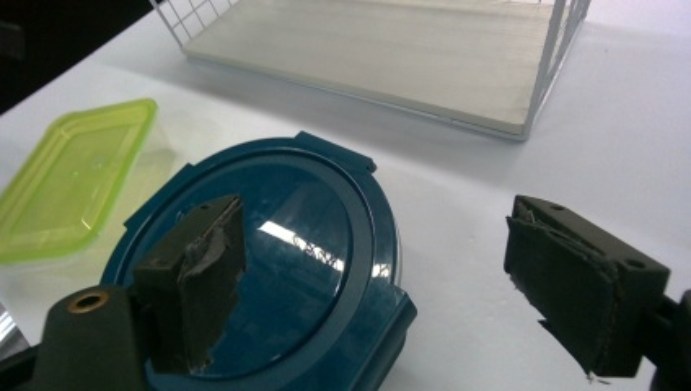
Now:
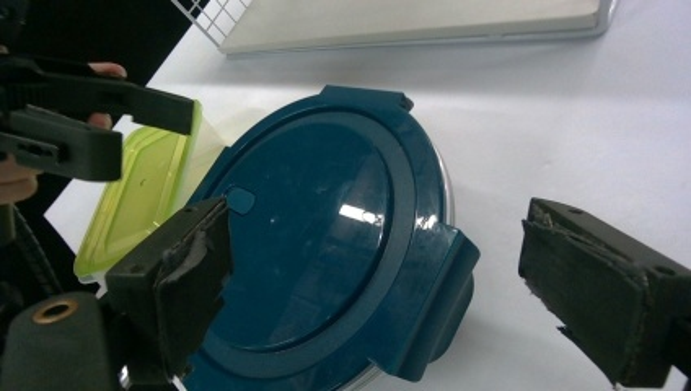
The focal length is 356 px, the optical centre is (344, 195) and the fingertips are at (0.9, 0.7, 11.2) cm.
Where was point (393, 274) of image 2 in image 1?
[346, 321]
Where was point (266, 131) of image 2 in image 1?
[236, 158]
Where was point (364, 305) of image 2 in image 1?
[315, 346]
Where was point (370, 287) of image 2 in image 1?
[323, 330]
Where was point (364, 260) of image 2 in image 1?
[320, 304]
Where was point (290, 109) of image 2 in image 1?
[263, 144]
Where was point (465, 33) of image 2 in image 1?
[420, 108]
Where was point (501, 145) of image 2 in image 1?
[436, 214]
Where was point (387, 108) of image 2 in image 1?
[355, 168]
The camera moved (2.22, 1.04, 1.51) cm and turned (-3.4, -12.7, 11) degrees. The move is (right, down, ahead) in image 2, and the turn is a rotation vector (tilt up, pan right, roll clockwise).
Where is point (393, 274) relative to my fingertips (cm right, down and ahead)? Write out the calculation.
Match in image 1: (346, 321)
Lens distortion: small
Without the rotation = (346, 321) rotated by (3.4, 12.7, -11) degrees = (448, 291)
Shift in x = 448 - 393 = 55 px
Pixels from centre = 448 - 344 = 104 px
Depth = (focal length * move right - pixels from centre * move ahead) / shift = (356 * 2.22 - 104 * 1.51) / 55 = (790.32 - 157.04) / 55 = 633.28 / 55 = 11.5 cm
Right of the camera = (x - centre x) * depth / focal length = (393 - 344) * 11.5 / 356 = 1.6 cm
Down from the camera = (y - centre y) * depth / focal length = (274 - 195) * 11.5 / 356 = 2.6 cm
Offset = (right, down, depth) - fingertips = (1.6, 2.6, 11.5) - (0.9, 0.7, 11.2) = (0.7, 1.9, 0.3) cm
Between the fingers? no
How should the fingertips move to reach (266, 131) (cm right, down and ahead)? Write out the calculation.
Match in image 1: (236, 158)
Lens distortion: small
Without the rotation = (236, 158) rotated by (3.4, 12.7, -11) degrees = (310, 152)
Shift in x = 310 - 266 = 44 px
Pixels from centre = 310 - 344 = -34 px
Depth = (focal length * move right - pixels from centre * move ahead) / shift = (356 * 2.22 - (-34) * 1.51) / 44 = (790.32 - (-51.34)) / 44 = 841.66 / 44 = 19.1 cm
Right of the camera = (x - centre x) * depth / focal length = (266 - 344) * 19.1 / 356 = -4.2 cm
Down from the camera = (y - centre y) * depth / focal length = (131 - 195) * 19.1 / 356 = -3.4 cm
Offset = (right, down, depth) - fingertips = (-4.2, -3.4, 19.1) - (0.9, 0.7, 11.2) = (-5.1, -4.1, 7.9) cm
Between the fingers? no
